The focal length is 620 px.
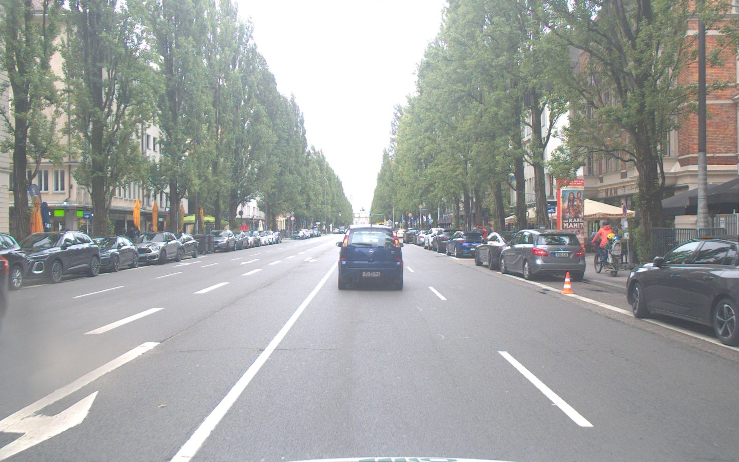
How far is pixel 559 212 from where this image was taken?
1289 inches

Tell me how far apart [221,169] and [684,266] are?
2181 inches

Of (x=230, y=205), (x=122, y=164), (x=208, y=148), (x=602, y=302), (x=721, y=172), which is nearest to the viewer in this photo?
(x=602, y=302)

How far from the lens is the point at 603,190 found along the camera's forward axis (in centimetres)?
4555

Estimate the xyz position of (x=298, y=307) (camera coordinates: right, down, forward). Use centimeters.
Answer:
(-152, 150, 1221)

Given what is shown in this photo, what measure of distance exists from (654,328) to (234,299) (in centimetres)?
838

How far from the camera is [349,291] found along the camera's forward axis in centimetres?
1538

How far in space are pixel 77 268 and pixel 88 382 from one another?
17174 mm

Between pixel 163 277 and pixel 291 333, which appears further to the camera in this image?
pixel 163 277

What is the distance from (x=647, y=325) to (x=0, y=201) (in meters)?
41.7

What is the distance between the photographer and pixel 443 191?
190 feet

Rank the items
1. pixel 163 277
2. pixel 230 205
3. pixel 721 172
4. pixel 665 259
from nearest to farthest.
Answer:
pixel 665 259
pixel 163 277
pixel 721 172
pixel 230 205

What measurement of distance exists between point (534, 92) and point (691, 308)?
92.2 feet

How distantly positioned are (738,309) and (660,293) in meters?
1.93

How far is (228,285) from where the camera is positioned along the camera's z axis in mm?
17080

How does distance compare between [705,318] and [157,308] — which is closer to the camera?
[705,318]

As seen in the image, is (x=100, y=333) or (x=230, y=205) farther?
(x=230, y=205)

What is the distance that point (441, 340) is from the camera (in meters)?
8.75

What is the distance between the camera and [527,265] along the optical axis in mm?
19479

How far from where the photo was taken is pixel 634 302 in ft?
37.7

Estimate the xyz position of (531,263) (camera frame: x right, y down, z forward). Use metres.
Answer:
(4.85, 1.08, 19.30)

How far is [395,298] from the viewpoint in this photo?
44.9 feet

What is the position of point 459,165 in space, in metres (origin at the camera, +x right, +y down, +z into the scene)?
(7.69, -5.38, 56.71)
